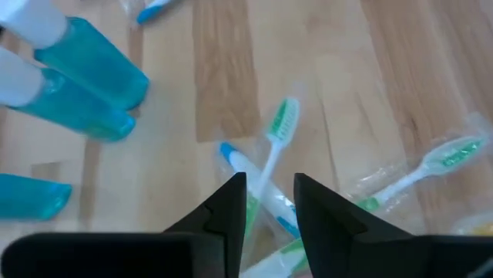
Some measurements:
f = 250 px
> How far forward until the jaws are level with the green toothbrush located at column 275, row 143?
0.058 m
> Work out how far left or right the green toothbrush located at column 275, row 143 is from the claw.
right 0.008 m
